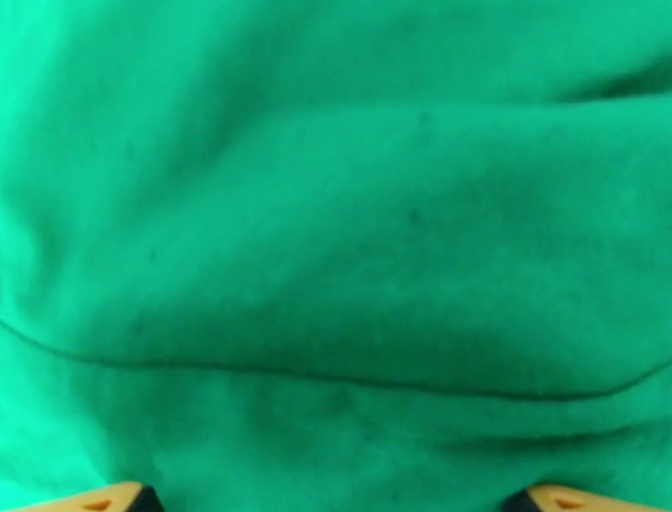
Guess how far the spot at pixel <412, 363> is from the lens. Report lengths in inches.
3.4 inches
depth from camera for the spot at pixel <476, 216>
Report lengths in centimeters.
8.0 centimeters
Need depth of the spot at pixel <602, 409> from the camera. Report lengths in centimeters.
8.1 centimeters
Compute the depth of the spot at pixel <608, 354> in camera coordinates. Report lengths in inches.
3.1 inches
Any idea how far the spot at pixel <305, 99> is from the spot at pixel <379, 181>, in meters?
0.020 meters
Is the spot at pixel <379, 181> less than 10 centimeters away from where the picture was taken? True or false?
True
